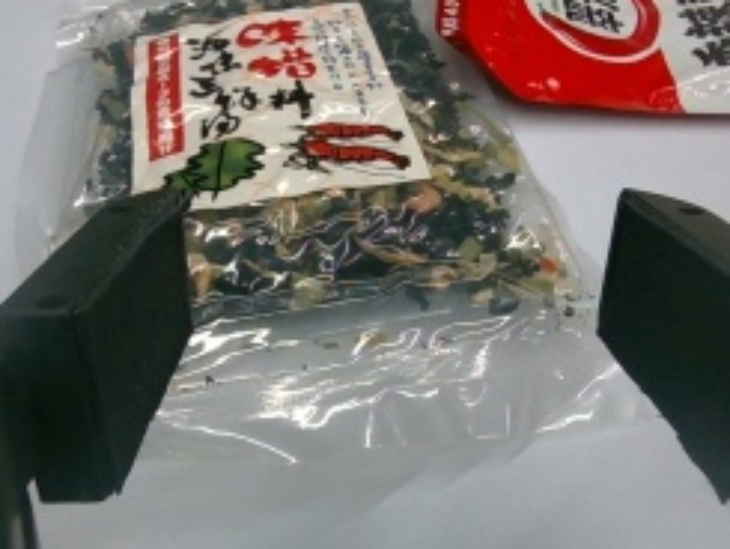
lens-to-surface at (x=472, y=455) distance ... 17.7 centimeters
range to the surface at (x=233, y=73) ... 25.3 centimeters
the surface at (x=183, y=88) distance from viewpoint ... 25.0 centimeters
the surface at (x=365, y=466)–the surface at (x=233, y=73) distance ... 16.1 centimeters
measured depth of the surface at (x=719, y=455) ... 8.6 centimeters
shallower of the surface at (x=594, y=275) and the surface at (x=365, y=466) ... The surface at (x=365, y=466)
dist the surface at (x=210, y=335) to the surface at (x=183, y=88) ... 11.5 centimeters
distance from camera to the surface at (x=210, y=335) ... 18.5 centimeters
